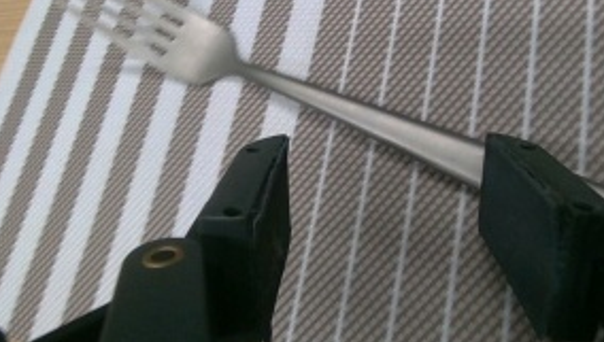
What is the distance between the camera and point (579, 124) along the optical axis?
10.3 cm

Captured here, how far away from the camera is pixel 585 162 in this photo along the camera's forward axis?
101 mm

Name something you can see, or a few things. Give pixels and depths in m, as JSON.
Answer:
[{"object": "striped placemat", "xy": [537, 11], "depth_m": 0.114}, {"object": "fork", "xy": [322, 100], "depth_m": 0.132}]

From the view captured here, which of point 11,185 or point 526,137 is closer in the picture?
point 526,137

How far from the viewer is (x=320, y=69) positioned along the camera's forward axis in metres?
0.14

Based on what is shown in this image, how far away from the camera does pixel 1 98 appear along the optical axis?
20.6cm

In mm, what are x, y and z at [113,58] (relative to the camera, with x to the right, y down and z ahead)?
(-72, -43, 181)

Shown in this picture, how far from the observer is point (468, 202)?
110 mm

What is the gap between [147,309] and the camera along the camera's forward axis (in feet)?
0.20

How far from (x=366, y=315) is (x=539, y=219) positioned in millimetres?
57

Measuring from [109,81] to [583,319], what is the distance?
0.17m

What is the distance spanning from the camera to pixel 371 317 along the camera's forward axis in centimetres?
11.4

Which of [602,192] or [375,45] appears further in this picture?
[375,45]

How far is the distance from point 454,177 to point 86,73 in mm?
148

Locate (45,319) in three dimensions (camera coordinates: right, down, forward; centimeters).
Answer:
(-8.2, 4.8, 16.1)

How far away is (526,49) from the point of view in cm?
11.3

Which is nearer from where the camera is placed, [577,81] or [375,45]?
[577,81]

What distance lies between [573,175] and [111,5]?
0.18 meters
